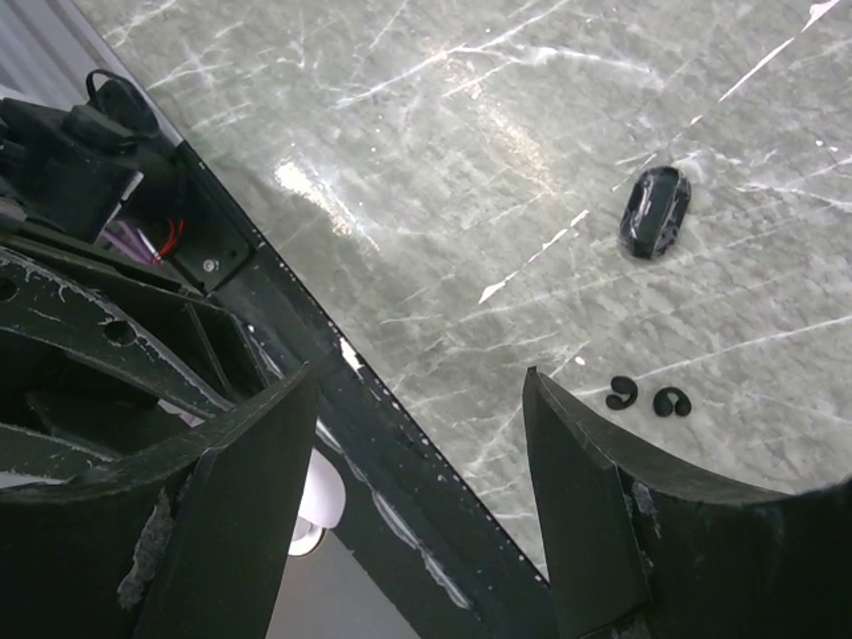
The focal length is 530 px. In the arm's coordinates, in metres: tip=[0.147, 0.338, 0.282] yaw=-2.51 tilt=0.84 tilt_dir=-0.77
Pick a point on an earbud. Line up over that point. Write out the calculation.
Earbud: at (622, 385)
Going straight down, the gripper lands at: (496, 323)
Gap right in the picture ≈ 0.096 m
Gap up in the picture ≈ -0.045 m
Picture right, in the arm's axes = (cos(yaw), sin(yaw)) = (cos(-2.51), sin(-2.51)) = (-0.807, -0.590)
Picture up, in the arm's axes = (-sin(yaw), cos(yaw)) = (0.590, -0.807)
Move = gap right * picture right + gap up * picture up = 0.096 * (-0.807, -0.590) + (-0.045) * (0.590, -0.807) = (-0.104, -0.020) m
Target = tip + move = (0.147, 0.338) + (-0.104, -0.020) = (0.043, 0.318) m
Distance to move = sqrt((-0.104)^2 + (-0.020)^2) = 0.106 m
Lined up to begin with (within 0.02 m)? 0.106 >= 0.02, so no
